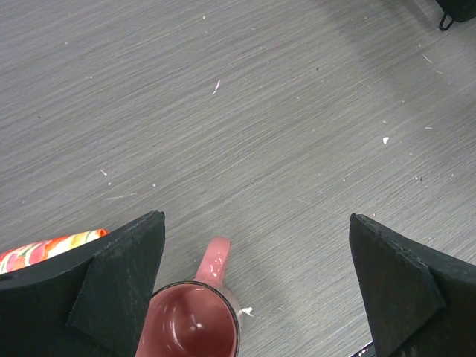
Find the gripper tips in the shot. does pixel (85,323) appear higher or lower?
lower
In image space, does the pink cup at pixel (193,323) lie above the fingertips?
no
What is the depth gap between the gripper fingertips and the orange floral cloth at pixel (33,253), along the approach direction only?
2.9 inches
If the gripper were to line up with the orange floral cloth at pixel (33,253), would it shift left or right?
left
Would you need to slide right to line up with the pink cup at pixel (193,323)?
no
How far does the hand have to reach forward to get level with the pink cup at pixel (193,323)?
0.9 inches
